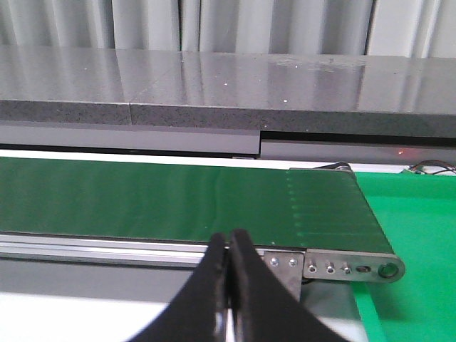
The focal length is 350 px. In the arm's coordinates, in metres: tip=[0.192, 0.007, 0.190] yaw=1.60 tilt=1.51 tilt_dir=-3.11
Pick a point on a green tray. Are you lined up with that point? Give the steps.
Green tray: pixel (420, 242)
Spot straight below the gripper: below the image
Error right in the image ~ 0.222 m
Error up in the image ~ 0.243 m
Image right, in the arm's axes = (cos(yaw), sin(yaw)) = (cos(1.60), sin(1.60)) = (-0.029, 1.000)
Image up, in the arm's axes = (-sin(yaw), cos(yaw)) = (-1.000, -0.029)
Move = error right * image right + error up * image up = 0.222 * (-0.029, 1.000) + 0.243 * (-1.000, -0.029) = (-0.249, 0.215) m
Goal = tip + move = (0.192, 0.007) + (-0.249, 0.215) = (-0.057, 0.222) m
Distance to move = sqrt((-0.249)**2 + 0.215**2) = 0.329 m
Lined up (within 0.02 m)? 0.329 >= 0.02, so no
